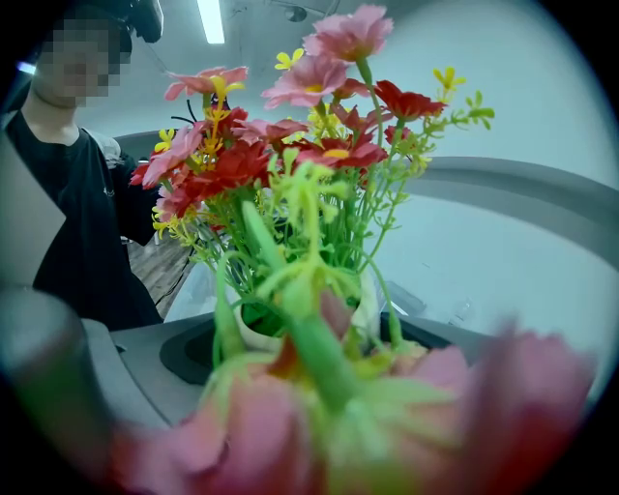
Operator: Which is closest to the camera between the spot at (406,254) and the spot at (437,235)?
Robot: the spot at (437,235)
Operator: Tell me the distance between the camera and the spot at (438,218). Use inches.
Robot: approx. 22.8 in
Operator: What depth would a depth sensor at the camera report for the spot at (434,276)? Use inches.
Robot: approx. 22.8 in
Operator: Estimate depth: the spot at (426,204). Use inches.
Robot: approx. 25.4 in
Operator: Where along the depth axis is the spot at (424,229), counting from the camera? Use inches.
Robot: approx. 25.9 in
